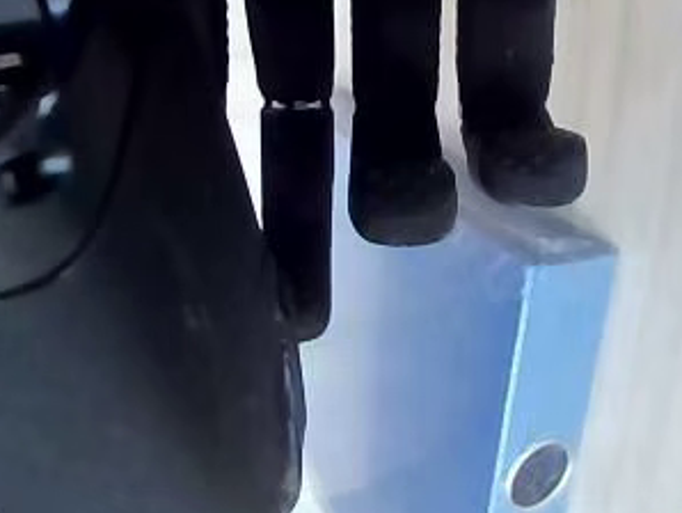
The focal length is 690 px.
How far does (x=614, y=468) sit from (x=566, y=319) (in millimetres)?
60

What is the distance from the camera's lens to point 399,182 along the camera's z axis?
0.131m

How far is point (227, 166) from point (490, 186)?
0.077 meters

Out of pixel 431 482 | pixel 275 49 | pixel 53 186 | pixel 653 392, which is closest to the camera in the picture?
pixel 53 186

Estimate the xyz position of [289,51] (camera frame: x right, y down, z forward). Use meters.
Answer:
(-0.009, -0.037, 0.124)

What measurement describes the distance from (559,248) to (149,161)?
0.195m

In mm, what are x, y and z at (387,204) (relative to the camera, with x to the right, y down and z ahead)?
(9, -10, 132)

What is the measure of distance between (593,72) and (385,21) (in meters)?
0.130

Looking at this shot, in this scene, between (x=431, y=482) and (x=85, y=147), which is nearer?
(x=85, y=147)

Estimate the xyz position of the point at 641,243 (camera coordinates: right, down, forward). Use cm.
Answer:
(9.4, -0.4, 22.4)

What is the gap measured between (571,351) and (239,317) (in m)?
0.187

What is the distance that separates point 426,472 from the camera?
28.0 cm

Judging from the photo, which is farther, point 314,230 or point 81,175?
point 314,230

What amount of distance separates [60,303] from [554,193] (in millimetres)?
103

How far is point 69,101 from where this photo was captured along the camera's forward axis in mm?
46

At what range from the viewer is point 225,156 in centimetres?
6.8

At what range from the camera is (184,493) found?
0.077 meters

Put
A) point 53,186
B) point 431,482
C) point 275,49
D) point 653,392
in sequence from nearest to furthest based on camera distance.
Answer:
1. point 53,186
2. point 275,49
3. point 653,392
4. point 431,482

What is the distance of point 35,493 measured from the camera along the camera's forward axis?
69 millimetres

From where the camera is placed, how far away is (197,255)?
6.3 cm

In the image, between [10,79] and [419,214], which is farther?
[419,214]

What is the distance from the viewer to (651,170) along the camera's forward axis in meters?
0.216

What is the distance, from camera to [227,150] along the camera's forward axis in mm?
69
